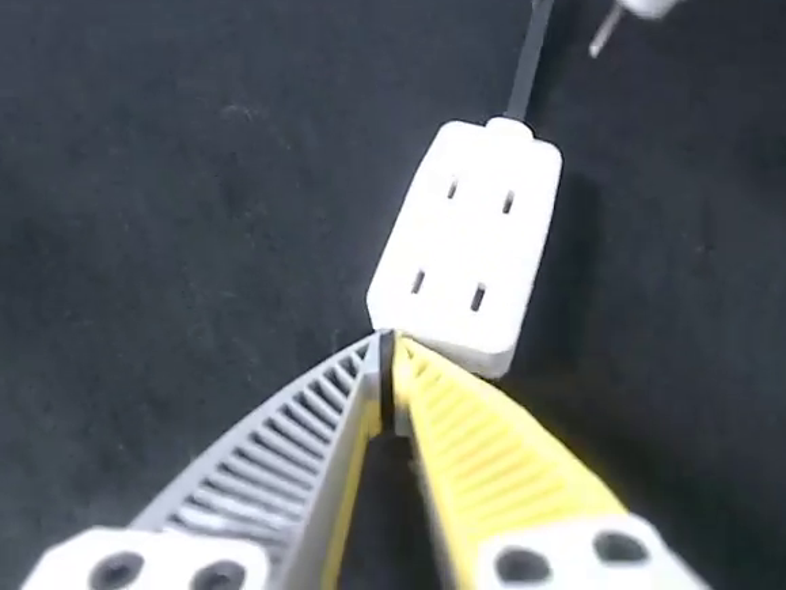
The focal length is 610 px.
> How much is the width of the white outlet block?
3.3 cm
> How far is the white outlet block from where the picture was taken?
13.1 cm
